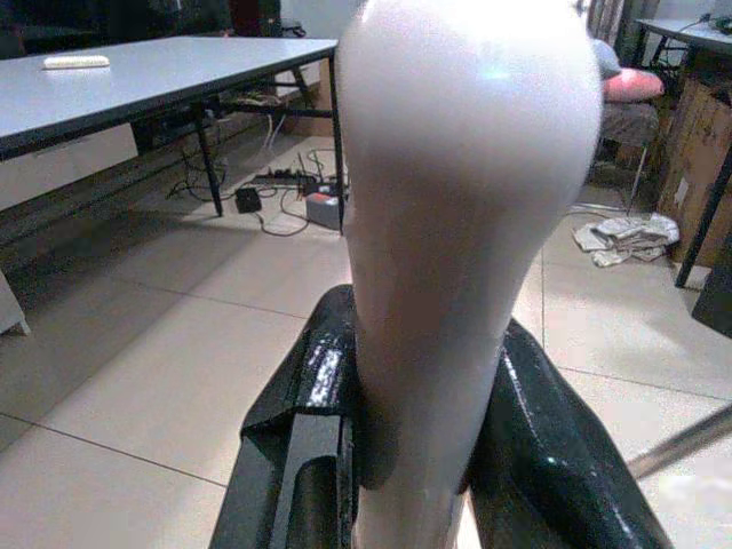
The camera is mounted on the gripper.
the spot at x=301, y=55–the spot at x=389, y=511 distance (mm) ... 1216
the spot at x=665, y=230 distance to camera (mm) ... 1481
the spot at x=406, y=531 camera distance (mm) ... 79
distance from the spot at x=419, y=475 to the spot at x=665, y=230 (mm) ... 1701
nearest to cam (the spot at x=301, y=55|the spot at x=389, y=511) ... spot at x=389, y=511
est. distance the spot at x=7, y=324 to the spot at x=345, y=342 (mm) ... 1433
